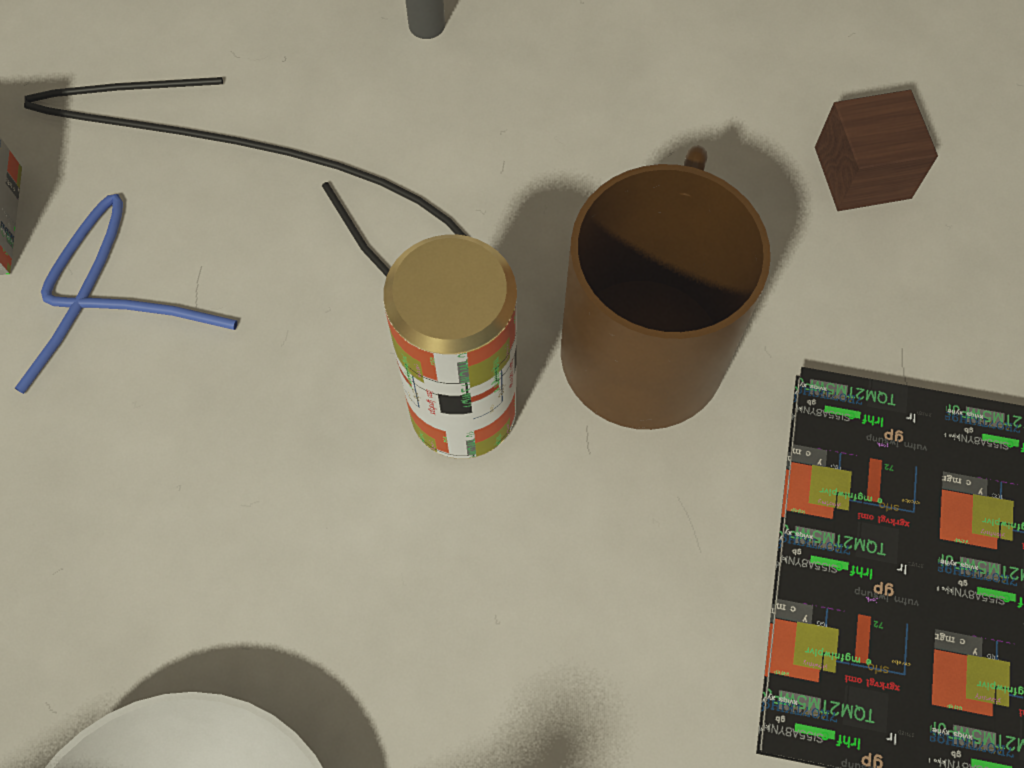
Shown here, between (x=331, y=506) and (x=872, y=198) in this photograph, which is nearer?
(x=331, y=506)

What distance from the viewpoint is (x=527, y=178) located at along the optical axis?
2.011 feet

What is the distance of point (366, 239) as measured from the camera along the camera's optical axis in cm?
59.8

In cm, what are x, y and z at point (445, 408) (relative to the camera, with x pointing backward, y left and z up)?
(-48.4, 2.9, -1.1)

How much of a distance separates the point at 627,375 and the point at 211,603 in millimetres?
222

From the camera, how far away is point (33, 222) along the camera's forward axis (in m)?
0.602

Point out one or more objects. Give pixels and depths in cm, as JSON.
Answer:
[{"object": "can", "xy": [455, 342], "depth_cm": 42.8}, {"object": "block", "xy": [875, 150], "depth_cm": 56.9}]

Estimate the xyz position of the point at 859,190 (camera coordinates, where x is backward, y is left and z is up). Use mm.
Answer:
(-587, -184, 102)

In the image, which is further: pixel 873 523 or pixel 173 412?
pixel 173 412

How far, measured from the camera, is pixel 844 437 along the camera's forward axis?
1.776 ft

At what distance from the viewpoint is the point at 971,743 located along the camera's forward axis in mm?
486

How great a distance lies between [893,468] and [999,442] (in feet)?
0.180

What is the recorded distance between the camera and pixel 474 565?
1.736 feet

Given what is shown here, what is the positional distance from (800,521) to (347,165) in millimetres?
306

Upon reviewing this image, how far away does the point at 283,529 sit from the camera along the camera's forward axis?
1.758ft

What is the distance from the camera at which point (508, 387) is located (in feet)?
1.626

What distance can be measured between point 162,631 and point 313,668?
0.074 m

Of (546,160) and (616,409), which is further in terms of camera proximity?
(546,160)
